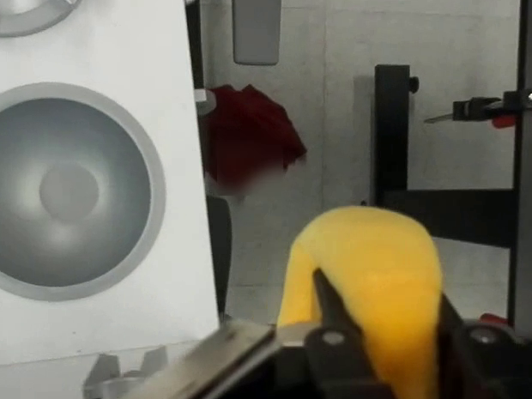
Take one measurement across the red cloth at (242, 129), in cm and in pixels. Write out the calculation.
True span ~ 20.0 cm
Edges: (223, 87), (262, 171)
Span in the image = sqrt((262 - 223)**2 + (171 - 87)**2) = 93 px
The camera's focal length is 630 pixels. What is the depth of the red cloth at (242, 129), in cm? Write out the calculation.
Depth = focal length * true span / span in the image = 630 * 20.0 / 93 = 135.5 cm
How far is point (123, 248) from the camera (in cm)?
48.3
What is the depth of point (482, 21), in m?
1.438
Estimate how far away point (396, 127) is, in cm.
133.2
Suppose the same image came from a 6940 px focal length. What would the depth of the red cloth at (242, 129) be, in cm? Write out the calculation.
Depth = focal length * true span / span in the image = 6940 * 20.0 / 93 = 1492.5 cm
